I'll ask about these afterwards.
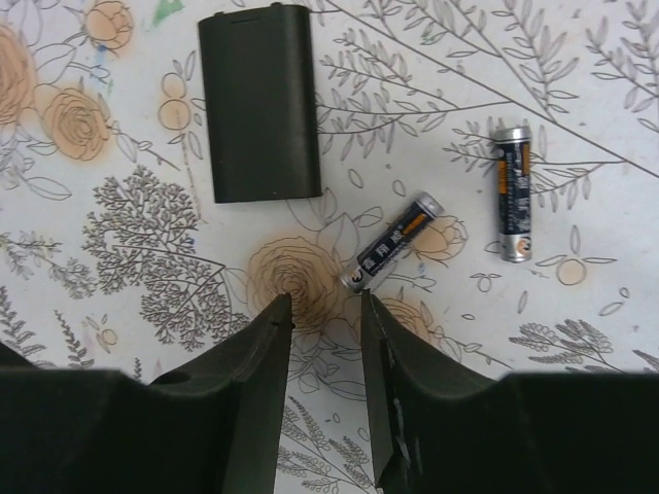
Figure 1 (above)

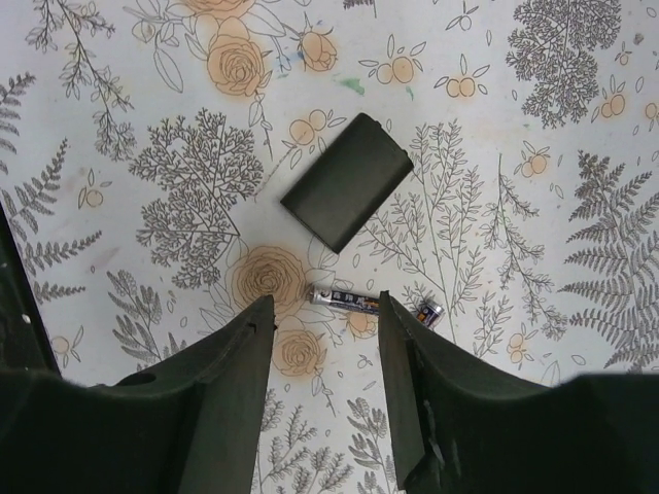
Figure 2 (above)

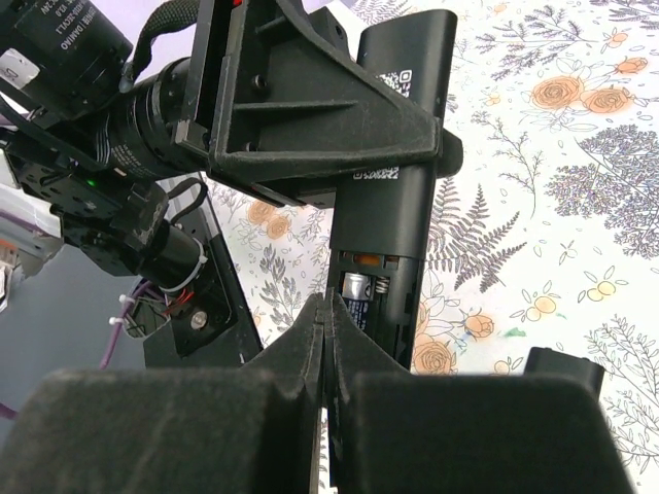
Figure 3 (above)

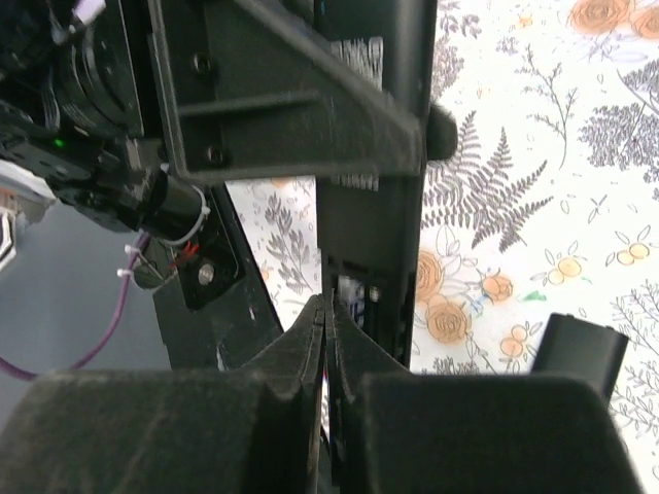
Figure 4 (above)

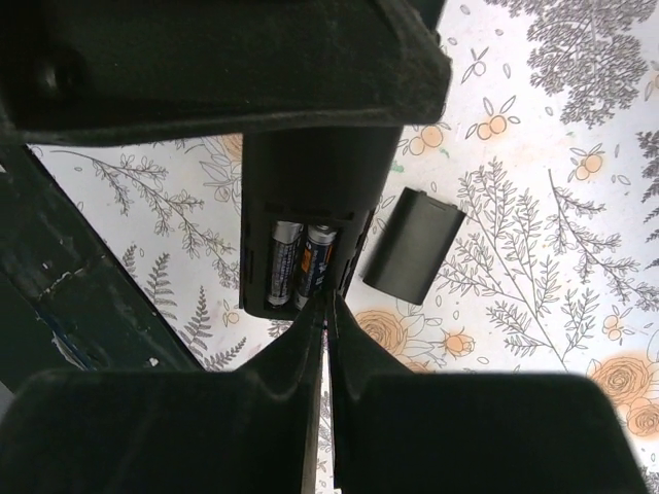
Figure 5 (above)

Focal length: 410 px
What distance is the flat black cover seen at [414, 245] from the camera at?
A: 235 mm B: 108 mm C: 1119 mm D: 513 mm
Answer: A: 235 mm
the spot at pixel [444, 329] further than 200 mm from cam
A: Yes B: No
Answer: A: Yes
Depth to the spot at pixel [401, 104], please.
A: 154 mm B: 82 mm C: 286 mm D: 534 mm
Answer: B: 82 mm
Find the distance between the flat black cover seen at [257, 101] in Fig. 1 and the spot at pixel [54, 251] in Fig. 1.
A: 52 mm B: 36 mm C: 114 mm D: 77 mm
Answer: C: 114 mm
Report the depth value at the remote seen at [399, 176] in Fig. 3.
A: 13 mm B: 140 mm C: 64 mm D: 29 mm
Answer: B: 140 mm
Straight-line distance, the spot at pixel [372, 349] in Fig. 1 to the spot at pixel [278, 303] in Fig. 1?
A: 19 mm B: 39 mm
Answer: B: 39 mm
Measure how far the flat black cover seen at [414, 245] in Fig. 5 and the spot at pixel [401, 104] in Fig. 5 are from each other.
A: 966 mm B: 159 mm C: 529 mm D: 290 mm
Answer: B: 159 mm
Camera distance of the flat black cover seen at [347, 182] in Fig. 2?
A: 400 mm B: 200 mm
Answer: B: 200 mm
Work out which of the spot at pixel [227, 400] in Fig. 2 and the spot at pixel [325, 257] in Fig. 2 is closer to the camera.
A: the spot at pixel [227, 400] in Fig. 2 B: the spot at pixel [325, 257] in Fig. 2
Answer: A: the spot at pixel [227, 400] in Fig. 2
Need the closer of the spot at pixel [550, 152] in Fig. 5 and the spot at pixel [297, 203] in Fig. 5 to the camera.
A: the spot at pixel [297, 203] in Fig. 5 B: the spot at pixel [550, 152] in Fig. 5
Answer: A: the spot at pixel [297, 203] in Fig. 5
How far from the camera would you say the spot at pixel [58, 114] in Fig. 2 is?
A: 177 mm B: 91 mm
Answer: A: 177 mm
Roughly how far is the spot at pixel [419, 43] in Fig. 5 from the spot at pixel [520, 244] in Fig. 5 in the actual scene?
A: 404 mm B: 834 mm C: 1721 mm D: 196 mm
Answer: D: 196 mm
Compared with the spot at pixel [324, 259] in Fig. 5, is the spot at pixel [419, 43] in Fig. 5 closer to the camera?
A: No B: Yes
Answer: B: Yes
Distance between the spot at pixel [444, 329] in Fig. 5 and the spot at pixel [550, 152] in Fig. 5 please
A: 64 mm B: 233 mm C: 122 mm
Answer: C: 122 mm
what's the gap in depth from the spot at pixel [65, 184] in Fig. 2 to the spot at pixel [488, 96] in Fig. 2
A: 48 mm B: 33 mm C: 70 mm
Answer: B: 33 mm
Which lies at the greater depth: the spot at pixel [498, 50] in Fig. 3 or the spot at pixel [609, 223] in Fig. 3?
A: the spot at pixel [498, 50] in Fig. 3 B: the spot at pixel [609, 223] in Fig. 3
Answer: A: the spot at pixel [498, 50] in Fig. 3
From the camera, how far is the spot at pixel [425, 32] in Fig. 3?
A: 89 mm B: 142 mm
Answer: B: 142 mm
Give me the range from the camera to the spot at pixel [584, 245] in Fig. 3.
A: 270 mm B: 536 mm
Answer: A: 270 mm
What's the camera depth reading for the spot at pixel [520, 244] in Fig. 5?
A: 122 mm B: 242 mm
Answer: B: 242 mm
